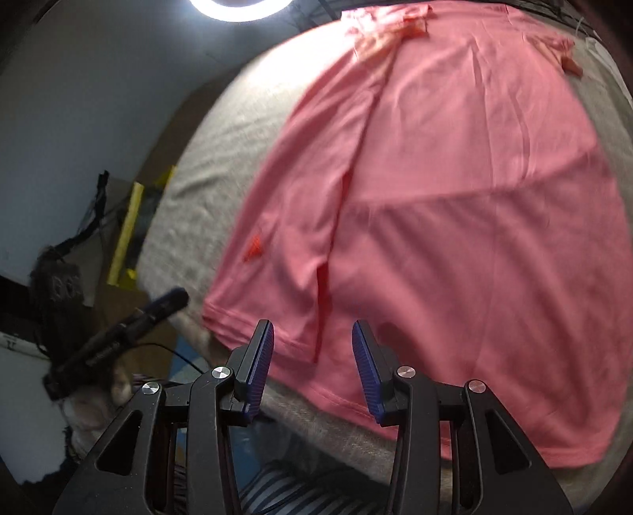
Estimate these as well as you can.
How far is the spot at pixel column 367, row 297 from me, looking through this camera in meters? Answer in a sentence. Looking through the camera, the spot at pixel column 367, row 297 is about 0.132 m away.
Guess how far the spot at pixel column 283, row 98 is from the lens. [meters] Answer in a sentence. Seen from the camera, the spot at pixel column 283, row 98 lies at a depth of 0.260 m.
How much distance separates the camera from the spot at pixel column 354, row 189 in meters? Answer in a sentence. The depth of the spot at pixel column 354, row 189 is 0.156 m.
